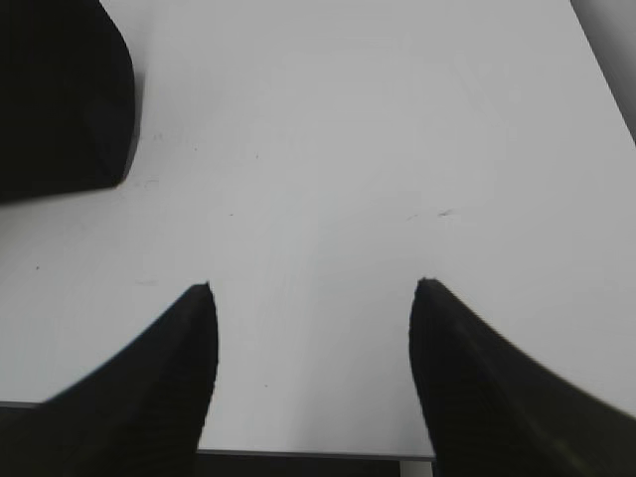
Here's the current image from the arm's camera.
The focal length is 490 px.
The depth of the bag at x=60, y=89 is 346mm.
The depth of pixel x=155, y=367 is 82mm.
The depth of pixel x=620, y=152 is 422mm.
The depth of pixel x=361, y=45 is 513mm.
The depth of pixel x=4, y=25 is 311mm.
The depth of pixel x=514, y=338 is 332mm.
